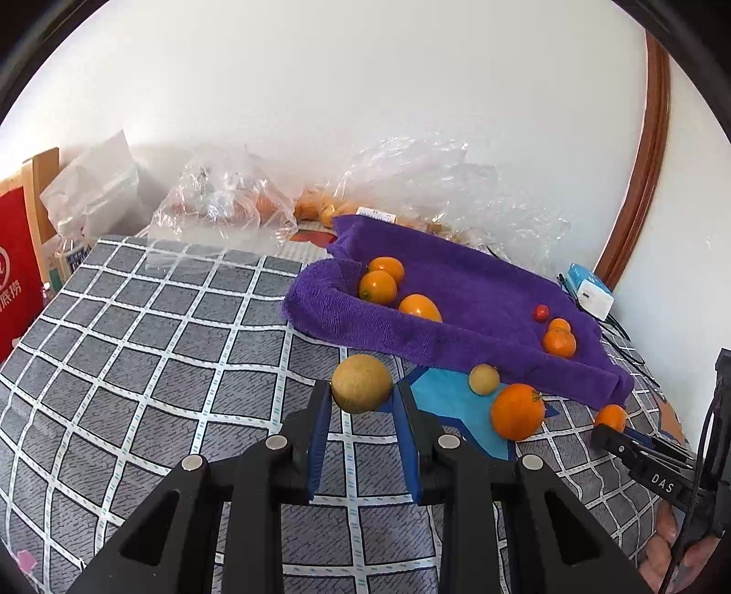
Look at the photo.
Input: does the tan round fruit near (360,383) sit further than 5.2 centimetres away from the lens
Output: Yes
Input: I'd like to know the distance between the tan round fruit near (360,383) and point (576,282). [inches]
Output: roughly 22.5 inches
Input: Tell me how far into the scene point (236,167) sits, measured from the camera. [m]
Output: Maybe 0.309 metres.
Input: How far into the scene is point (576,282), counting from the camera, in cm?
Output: It's 45.3 centimetres away.
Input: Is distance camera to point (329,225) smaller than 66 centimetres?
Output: Yes
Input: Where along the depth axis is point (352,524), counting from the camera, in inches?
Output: Looks like 4.3 inches.
